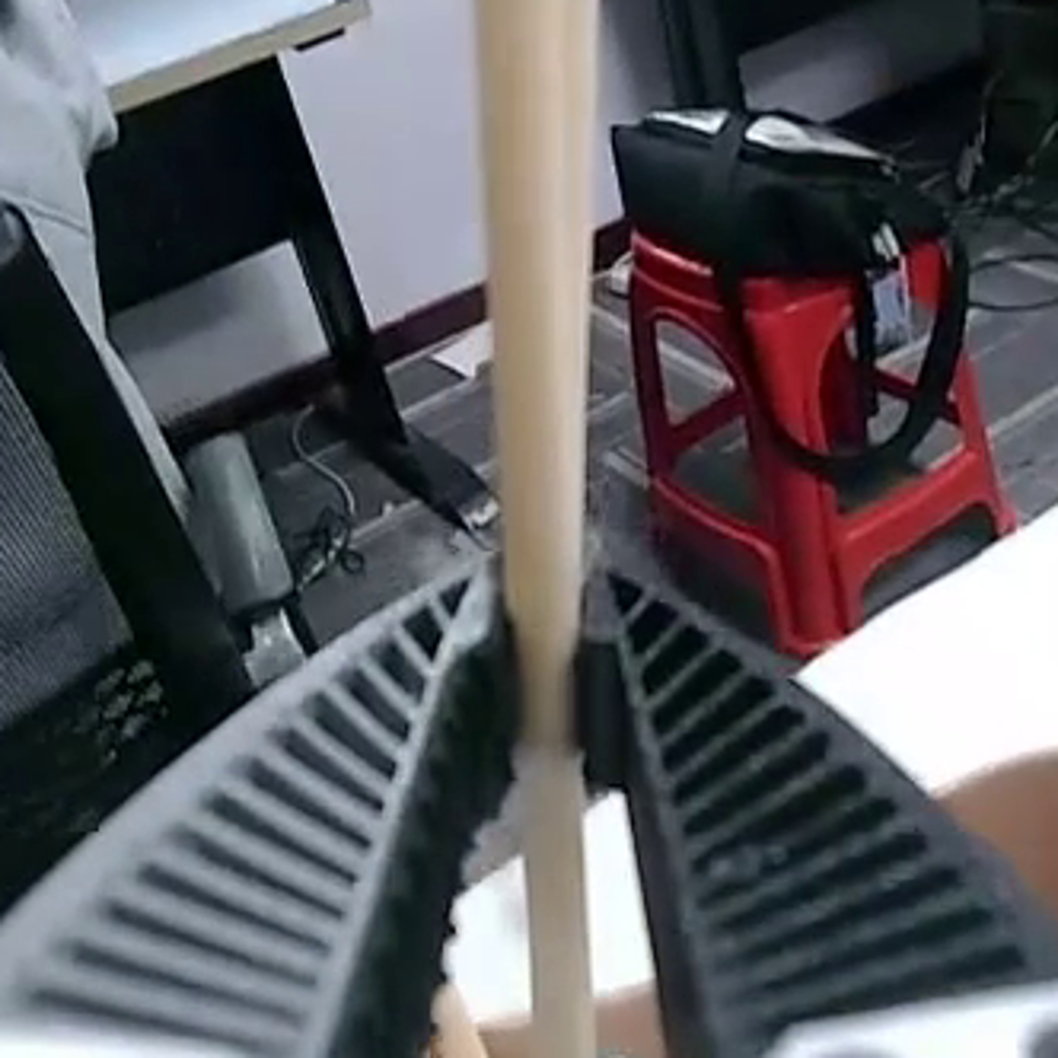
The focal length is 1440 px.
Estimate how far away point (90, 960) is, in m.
0.083
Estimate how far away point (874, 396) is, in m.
1.513
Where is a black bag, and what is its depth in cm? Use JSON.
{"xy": [760, 195], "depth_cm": 138.4}
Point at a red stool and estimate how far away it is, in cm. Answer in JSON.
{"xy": [811, 546], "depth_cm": 146.6}
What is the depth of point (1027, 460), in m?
1.758
